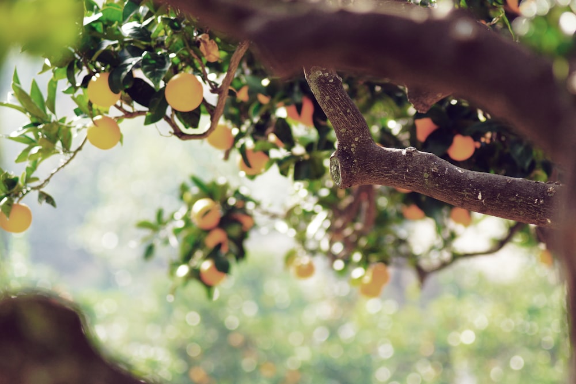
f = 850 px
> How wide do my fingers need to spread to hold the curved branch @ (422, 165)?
approx. 0.06m
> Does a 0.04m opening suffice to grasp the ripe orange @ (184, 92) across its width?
nope
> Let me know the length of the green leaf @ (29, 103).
approx. 0.09m
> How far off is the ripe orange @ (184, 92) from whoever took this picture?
approx. 1.47m
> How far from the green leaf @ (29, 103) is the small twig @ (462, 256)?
approx. 1.19m
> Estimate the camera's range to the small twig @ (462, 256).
approx. 2.23m
